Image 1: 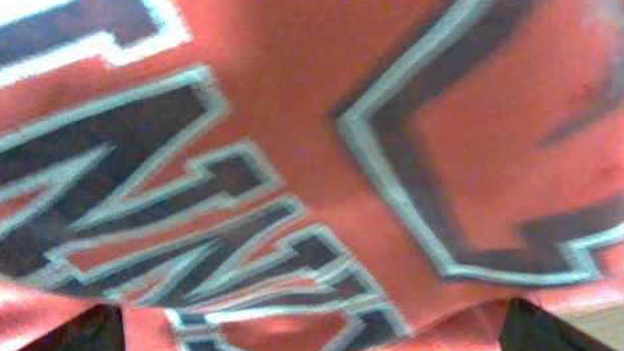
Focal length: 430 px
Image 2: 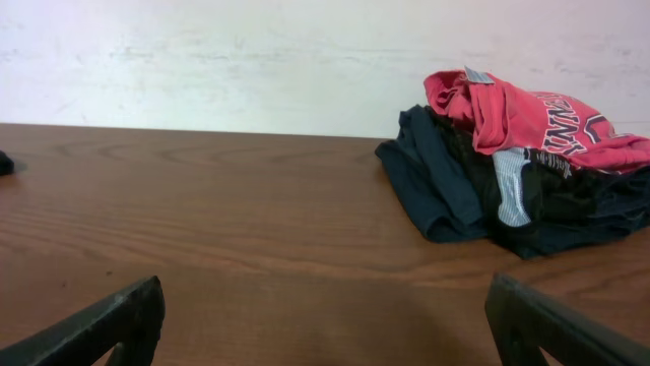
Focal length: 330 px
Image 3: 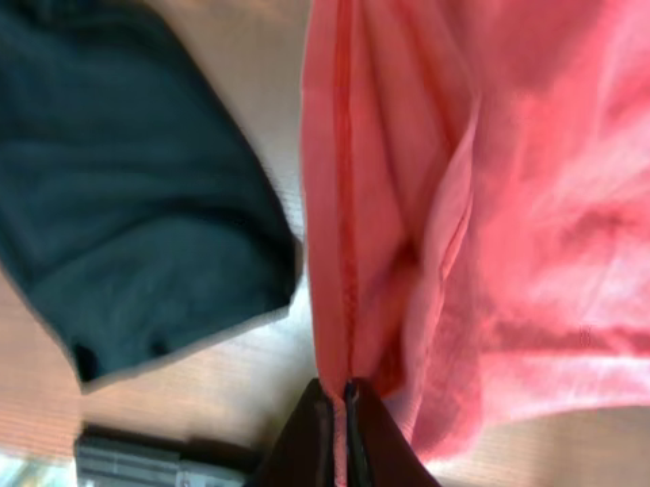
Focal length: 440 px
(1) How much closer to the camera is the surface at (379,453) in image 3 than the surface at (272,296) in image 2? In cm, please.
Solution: 24.3
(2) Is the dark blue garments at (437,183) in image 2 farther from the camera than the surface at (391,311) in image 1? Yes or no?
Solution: Yes
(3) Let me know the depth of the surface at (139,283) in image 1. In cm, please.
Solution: 10.9
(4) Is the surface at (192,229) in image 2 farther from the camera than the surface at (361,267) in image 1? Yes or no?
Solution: Yes
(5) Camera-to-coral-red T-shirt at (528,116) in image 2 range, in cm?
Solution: 38.9
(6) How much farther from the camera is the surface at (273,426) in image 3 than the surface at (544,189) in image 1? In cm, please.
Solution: 29.9
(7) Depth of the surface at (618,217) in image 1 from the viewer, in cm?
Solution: 11.7
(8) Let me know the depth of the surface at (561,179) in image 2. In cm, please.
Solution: 34.2
